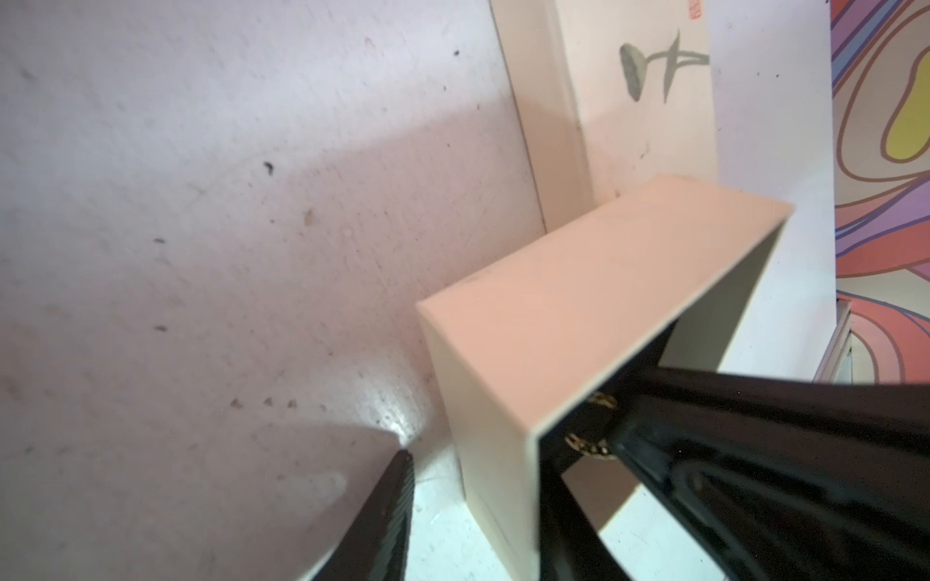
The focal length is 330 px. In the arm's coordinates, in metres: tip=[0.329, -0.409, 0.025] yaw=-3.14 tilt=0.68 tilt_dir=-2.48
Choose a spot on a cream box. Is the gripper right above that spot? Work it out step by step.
Cream box: at (553, 311)
Where the gripper would land: (444, 447)
Offset right in the image ≈ 0.000 m
Offset up in the image ≈ 0.048 m
Image right, in the arm's axes = (cos(yaw), sin(yaw)) = (cos(-3.14), sin(-3.14)) = (-1.000, -0.002)
Image up, in the arm's axes = (-sin(yaw), cos(yaw)) = (0.002, -1.000)
Move = offset right · image right + offset up · image up = 0.000 · (-1.000, -0.002) + 0.048 · (0.002, -1.000) = (0.000, -0.048) m
New position = tip + move = (0.329, -0.409) + (0.000, -0.048) = (0.329, -0.457) m
Length of the move = √(0.000² + (-0.048)²) = 0.048 m
Lined up (within 0.02 m)? 0.048 ≥ 0.02, so no
